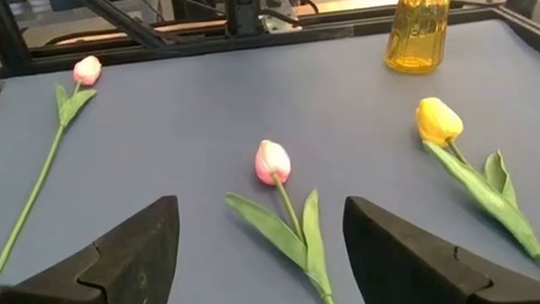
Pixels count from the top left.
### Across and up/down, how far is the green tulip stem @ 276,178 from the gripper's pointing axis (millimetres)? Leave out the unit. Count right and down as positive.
(29, 79)

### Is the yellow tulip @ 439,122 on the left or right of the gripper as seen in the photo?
right

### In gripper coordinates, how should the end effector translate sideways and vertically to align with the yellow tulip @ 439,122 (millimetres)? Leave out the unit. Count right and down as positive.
(178, 40)

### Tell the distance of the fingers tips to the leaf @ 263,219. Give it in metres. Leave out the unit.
0.178

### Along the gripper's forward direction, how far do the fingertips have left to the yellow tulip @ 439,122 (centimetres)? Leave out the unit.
22.6

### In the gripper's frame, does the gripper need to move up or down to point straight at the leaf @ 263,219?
down

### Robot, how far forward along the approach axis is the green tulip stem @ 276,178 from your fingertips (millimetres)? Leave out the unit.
193

